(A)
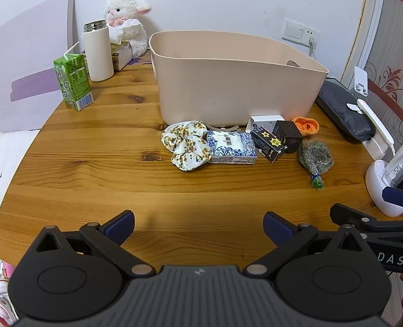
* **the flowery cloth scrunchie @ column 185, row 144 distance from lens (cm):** 24.3
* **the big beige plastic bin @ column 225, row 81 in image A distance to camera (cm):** 22.9
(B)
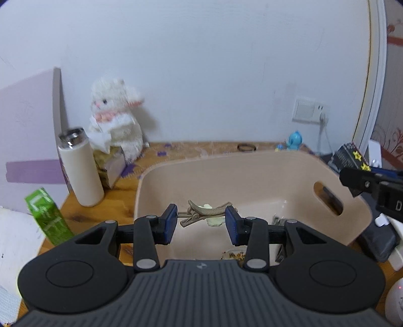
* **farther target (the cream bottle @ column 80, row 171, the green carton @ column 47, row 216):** cream bottle
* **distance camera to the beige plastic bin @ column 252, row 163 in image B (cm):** 31.0
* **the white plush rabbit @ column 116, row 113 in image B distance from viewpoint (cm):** 42.9
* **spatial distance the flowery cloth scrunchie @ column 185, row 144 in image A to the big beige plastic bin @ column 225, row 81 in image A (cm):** 9.5
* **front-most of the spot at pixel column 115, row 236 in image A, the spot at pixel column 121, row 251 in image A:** spot at pixel column 121, row 251 in image A
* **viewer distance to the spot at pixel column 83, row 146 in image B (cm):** 28.1
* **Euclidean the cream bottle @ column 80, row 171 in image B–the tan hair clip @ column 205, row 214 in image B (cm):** 26.9
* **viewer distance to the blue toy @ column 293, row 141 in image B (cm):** 55.3
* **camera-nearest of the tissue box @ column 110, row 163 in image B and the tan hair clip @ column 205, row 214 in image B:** tan hair clip
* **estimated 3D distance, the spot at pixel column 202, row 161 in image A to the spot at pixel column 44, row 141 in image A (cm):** 28.0
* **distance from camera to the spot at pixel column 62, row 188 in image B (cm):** 50.3
